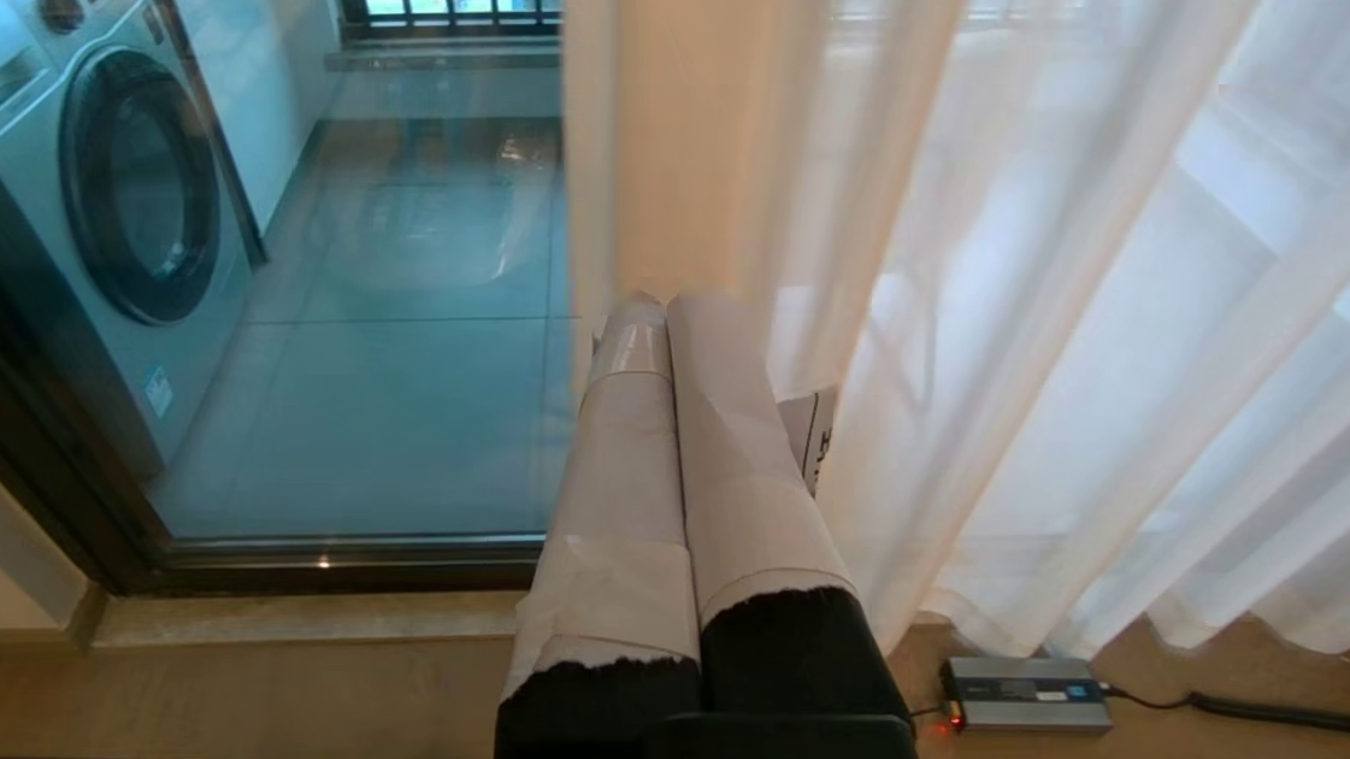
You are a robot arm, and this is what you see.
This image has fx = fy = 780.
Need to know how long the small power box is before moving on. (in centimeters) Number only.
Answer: 24.7
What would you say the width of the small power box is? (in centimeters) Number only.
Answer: 10.6
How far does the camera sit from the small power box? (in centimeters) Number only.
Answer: 123.0
